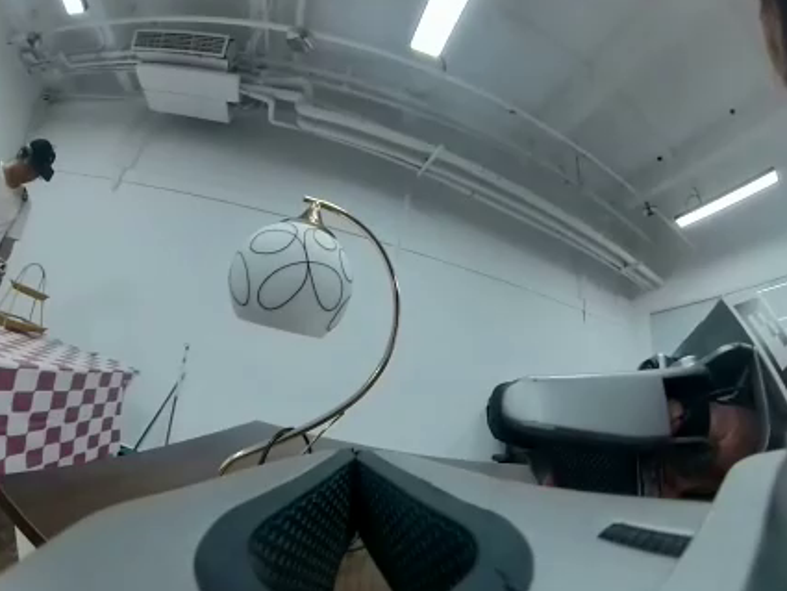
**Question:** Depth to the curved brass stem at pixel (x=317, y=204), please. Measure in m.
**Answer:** 0.309 metres

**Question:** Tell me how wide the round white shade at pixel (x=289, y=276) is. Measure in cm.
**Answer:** 11.5 centimetres

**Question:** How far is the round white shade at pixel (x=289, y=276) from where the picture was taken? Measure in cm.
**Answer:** 23.3 centimetres

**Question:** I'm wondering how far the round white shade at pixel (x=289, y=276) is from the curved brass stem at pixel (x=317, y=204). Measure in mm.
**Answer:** 120 millimetres

